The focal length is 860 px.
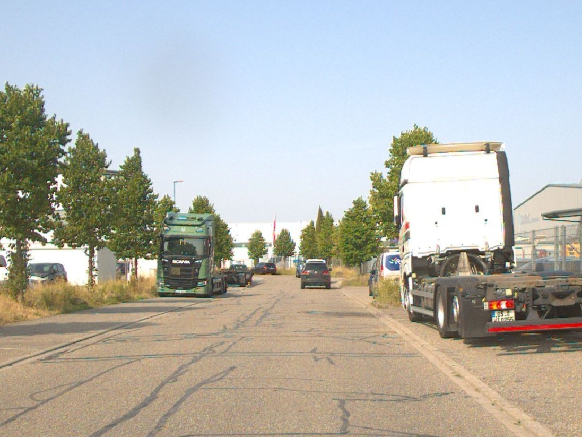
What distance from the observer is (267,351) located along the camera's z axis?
542 inches

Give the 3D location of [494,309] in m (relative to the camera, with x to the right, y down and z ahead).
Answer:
(3.00, 1.27, 12.52)

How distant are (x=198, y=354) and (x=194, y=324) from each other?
750cm

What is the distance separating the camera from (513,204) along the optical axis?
19.7 m

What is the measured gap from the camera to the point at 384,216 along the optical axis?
91.5ft

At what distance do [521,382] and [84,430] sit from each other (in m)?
5.04

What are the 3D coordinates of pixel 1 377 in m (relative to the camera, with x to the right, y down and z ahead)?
(-3.93, 2.05, 11.72)

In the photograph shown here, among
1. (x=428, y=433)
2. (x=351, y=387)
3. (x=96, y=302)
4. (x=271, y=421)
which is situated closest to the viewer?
(x=428, y=433)

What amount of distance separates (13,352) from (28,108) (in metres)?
10.7

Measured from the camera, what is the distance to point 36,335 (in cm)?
1760

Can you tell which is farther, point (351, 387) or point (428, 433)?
point (351, 387)

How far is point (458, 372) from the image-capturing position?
443 inches

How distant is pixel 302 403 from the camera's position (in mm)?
8787

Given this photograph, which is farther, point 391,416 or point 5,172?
point 5,172

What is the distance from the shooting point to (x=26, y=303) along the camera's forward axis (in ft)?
78.7

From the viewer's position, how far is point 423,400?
897cm

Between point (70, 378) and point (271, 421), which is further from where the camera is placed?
point (70, 378)

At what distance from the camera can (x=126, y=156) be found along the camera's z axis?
39.7m

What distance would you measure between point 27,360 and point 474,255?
1039 cm

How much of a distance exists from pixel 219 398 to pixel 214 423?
48.5 inches

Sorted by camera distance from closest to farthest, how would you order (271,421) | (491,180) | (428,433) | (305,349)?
(428,433) < (271,421) < (305,349) < (491,180)

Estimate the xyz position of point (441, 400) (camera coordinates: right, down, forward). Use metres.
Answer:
(1.60, 1.84, 9.00)

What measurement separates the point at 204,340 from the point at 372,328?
4.30 m
